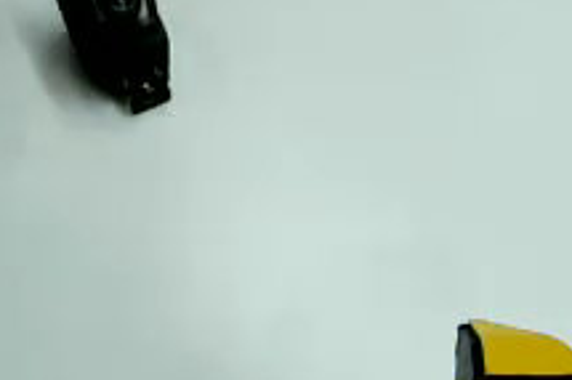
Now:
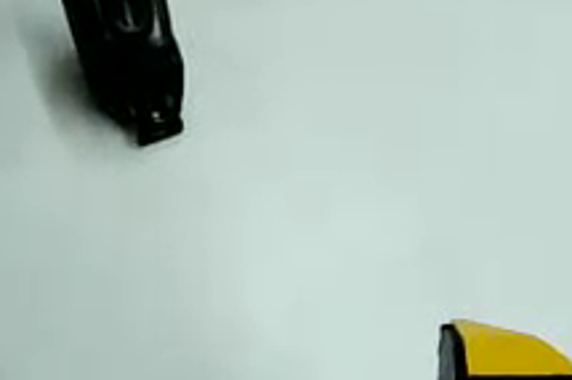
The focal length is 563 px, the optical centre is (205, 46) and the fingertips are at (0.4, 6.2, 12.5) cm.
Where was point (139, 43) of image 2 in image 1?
[129, 22]
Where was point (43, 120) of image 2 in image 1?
[40, 99]
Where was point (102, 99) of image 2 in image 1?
[94, 75]
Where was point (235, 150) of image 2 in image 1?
[220, 130]
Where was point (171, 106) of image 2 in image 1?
[160, 77]
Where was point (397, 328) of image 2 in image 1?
[385, 316]
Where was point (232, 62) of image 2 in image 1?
[213, 43]
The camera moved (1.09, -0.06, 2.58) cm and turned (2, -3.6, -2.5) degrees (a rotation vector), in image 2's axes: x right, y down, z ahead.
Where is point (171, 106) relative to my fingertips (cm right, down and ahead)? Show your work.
In image 1: (160, 77)
Lens distortion: small
With the camera's turn undone = (160, 77) rotated by (-2, 3.6, 2.5) degrees = (194, 95)
Shift in x = 194 - 171 = 23 px
Pixels from centre = 194 - 205 = -11 px
Depth = (focal length * move right - pixels from centre * move ahead) / shift = (563 * 1.09 - (-11) * 2.58) / 23 = (613.67 - (-28.38)) / 23 = 642.05 / 23 = 27.9 cm
Right of the camera = (x - centre x) * depth / focal length = (171 - 205) * 27.9 / 563 = -1.7 cm
Down from the camera = (y - centre y) * depth / focal length = (106 - 46) * 27.9 / 563 = 3.0 cm
Offset = (right, down, depth) - fingertips = (-1.7, 3.0, 27.9) - (0.4, 6.2, 12.5) = (-2.1, -3.2, 15.4) cm
Between the fingers? no
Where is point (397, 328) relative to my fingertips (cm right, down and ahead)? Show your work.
In image 1: (385, 316)
Lens distortion: too large to triangulate
Estimated depth ≈ 18.4 cm
Right of the camera ≈ 7.2 cm
Down from the camera ≈ 10.6 cm
Offset = (right, down, depth) - fingertips = (7.2, 10.6, 18.4) - (0.4, 6.2, 12.5) = (6.8, 4.4, 5.9) cm
Between the fingers? no
